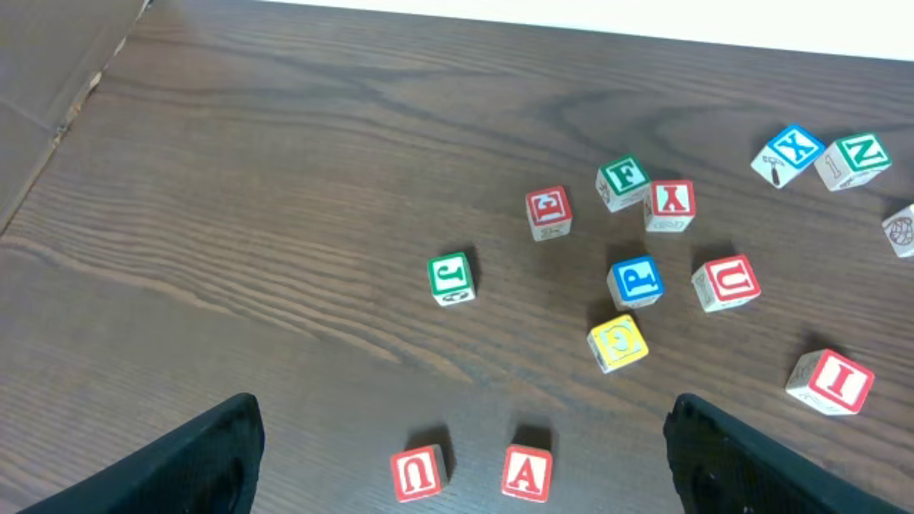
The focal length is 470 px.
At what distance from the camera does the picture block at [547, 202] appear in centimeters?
36.5cm
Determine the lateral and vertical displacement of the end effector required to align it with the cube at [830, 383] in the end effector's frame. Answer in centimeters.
right: 23.6cm, down: 12.9cm
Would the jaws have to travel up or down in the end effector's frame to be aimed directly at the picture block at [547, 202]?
down
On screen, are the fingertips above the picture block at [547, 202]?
no
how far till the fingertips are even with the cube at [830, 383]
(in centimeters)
15.7cm
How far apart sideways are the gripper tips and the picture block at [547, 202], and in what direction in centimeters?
right: 6.8cm
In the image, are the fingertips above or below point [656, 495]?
above
